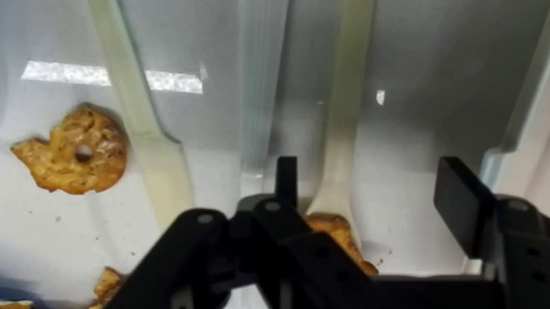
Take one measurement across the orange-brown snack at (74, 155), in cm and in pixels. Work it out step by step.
True span ~ 2.8 cm
Edge pixels: (57, 125), (94, 190)
Span in pixels = sqrt((94 - 57)**2 + (190 - 125)**2) = 75 px
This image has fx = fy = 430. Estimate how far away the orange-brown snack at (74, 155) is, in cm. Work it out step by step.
Distance = focal length * true span / span in pixels = 430 * 2.8 / 75 = 16.1 cm
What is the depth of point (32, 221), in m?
0.177
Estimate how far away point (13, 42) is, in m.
0.145
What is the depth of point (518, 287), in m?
0.083
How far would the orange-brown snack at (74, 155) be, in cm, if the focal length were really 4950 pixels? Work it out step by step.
Distance = focal length * true span / span in pixels = 4950 * 2.8 / 75 = 184.8 cm
